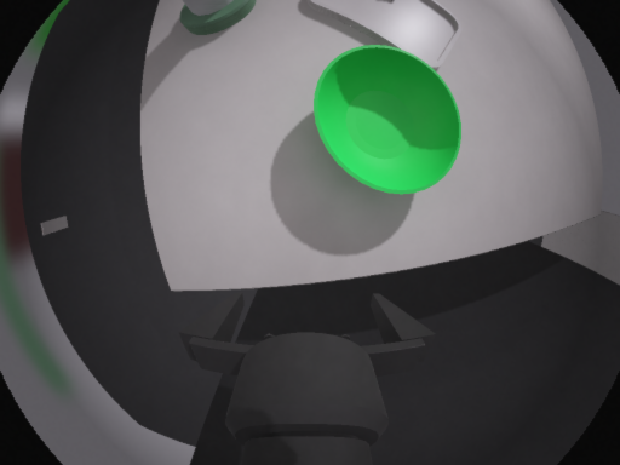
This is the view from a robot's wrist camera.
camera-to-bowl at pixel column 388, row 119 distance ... 0.166 m.
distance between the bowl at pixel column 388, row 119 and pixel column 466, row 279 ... 0.554 m.
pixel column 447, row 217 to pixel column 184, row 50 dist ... 0.349 m.
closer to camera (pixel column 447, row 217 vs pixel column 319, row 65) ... Pixel column 319, row 65.
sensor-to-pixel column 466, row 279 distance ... 0.486 m.
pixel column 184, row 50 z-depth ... 0.143 m.
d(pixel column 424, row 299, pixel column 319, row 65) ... 0.516 m.
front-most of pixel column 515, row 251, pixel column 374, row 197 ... Pixel column 374, row 197.
